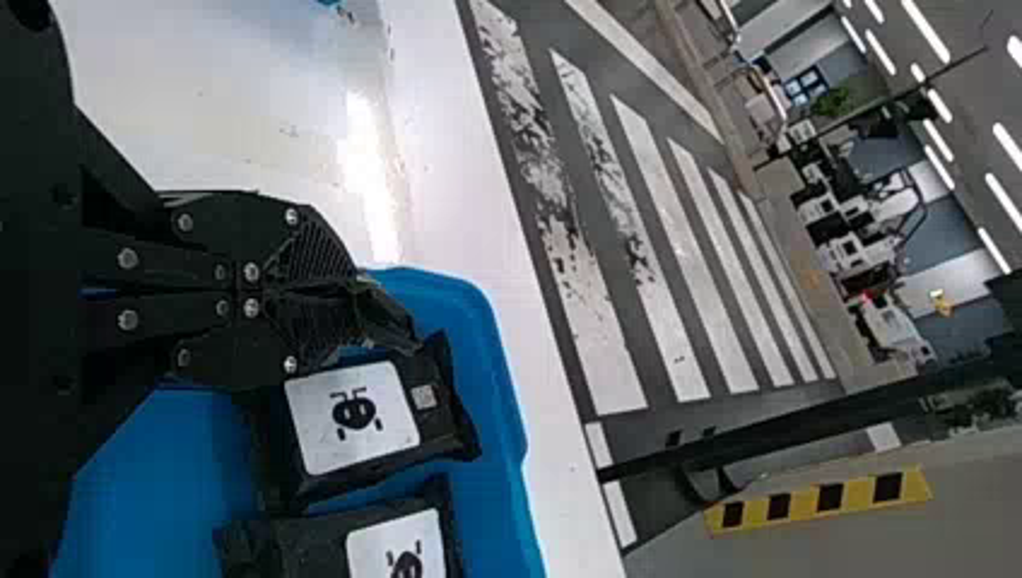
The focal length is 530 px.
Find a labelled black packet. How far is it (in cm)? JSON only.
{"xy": [355, 422], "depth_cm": 27.7}
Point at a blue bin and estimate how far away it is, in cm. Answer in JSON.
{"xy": [165, 487], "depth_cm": 24.5}
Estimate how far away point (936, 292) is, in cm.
615.7
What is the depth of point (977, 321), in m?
5.886
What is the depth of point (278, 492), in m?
0.256
